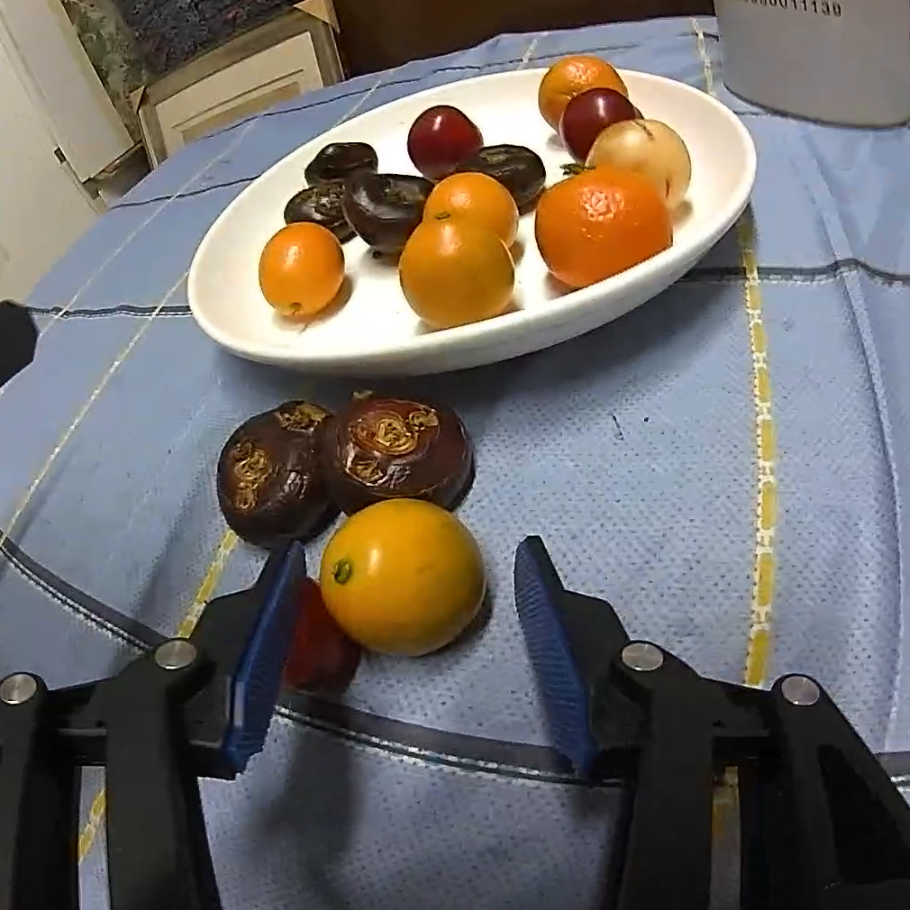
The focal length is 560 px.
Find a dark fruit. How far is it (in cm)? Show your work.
Position in the image: (386, 449)
Opposite edges: (320, 456), (471, 446)
Apparent span = sqrt((471 - 320)^2 + (456 - 446)^2) = 151 px
Actual span ≈ 4.1 cm
Distance = focal length * actual span / apparent span = 560 * 4.1 / 151 = 15.2 cm
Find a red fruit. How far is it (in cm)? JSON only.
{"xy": [445, 140], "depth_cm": 24.7}
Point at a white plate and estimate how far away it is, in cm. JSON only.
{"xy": [505, 115], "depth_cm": 29.4}
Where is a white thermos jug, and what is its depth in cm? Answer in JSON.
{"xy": [780, 30], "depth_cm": 20.1}
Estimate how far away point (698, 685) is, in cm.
6.5
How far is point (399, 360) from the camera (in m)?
0.15
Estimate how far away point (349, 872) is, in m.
0.09
